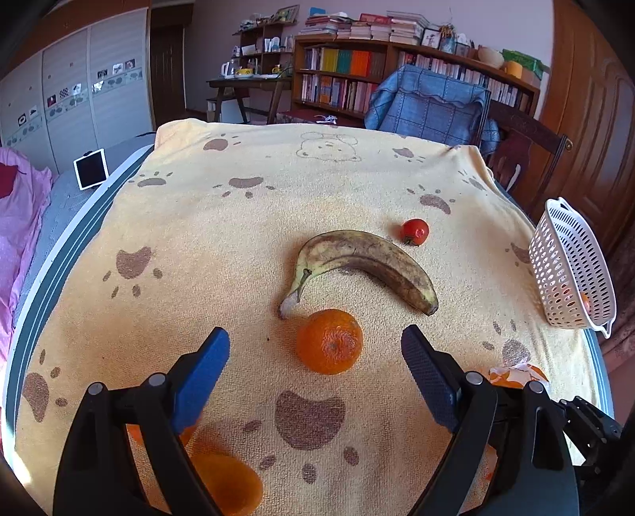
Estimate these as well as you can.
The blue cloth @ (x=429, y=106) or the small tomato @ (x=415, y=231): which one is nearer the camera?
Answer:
small tomato
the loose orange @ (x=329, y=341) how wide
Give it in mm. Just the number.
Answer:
40
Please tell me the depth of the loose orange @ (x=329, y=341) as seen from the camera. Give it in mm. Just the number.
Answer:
128
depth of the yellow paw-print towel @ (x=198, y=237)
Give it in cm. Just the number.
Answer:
20.9
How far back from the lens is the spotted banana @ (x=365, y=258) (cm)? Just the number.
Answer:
18.9
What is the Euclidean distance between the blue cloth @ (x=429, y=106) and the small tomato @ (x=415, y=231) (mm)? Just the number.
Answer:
1015
